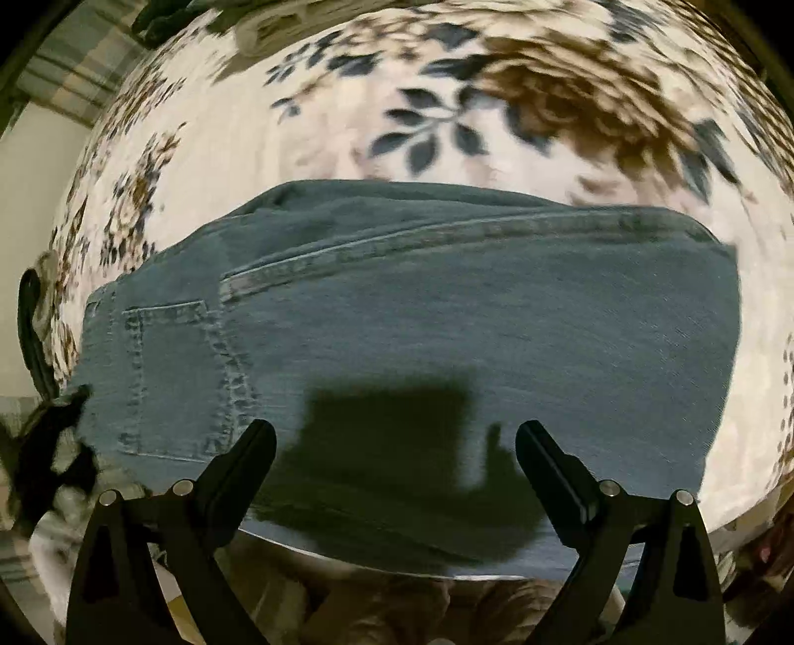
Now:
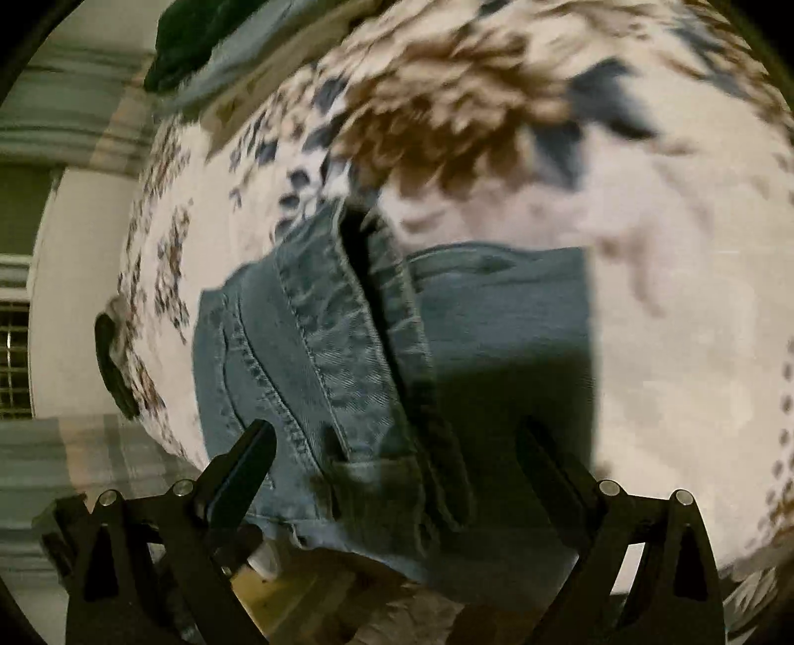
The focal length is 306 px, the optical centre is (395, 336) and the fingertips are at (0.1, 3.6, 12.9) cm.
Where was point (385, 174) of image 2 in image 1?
[555, 128]
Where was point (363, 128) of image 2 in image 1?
[520, 77]
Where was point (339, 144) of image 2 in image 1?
[485, 80]
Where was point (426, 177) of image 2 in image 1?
[602, 147]
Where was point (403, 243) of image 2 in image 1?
[579, 198]
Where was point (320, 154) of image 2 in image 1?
[455, 82]
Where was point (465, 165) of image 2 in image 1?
[635, 152]
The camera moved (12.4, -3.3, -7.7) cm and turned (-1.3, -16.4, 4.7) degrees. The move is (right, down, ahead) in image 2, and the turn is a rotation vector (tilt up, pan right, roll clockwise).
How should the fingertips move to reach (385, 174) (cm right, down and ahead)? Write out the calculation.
Match in image 1: (555, 128)
Lens distortion: too large to triangulate
Estimated depth ≈ 17.4 cm
Right of the camera ≈ -0.6 cm
Down from the camera ≈ -10.3 cm
From the fingertips = (right, down, depth) - fingertips = (-0.6, -10.3, 17.4) - (0.1, 3.6, 12.9) = (-0.7, -13.9, 4.5) cm
If I closed now, would that point be between the fingertips? no
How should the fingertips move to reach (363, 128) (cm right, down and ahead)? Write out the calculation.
Match in image 1: (520, 77)
Lens distortion: too large to triangulate
Estimated depth ≈ 18.1 cm
Right of the camera ≈ -2.3 cm
Down from the camera ≈ -14.9 cm
From the fingertips = (right, down, depth) - fingertips = (-2.3, -14.9, 18.1) - (0.1, 3.6, 12.9) = (-2.4, -18.5, 5.2) cm
If I closed now, would that point be between the fingertips? no
